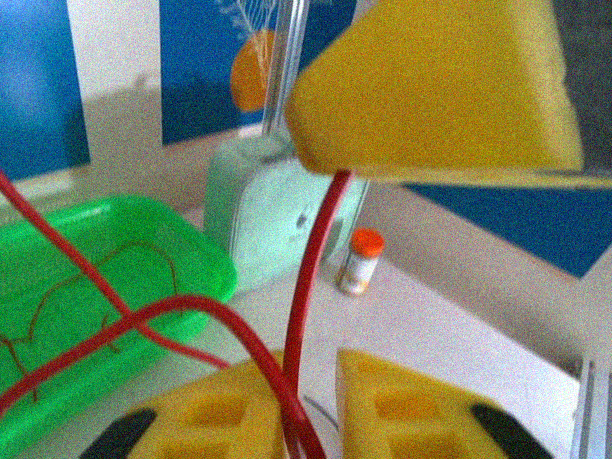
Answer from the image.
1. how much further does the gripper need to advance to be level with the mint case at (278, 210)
41.0 cm from the fingertips.
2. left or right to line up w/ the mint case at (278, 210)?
I'm going with left.
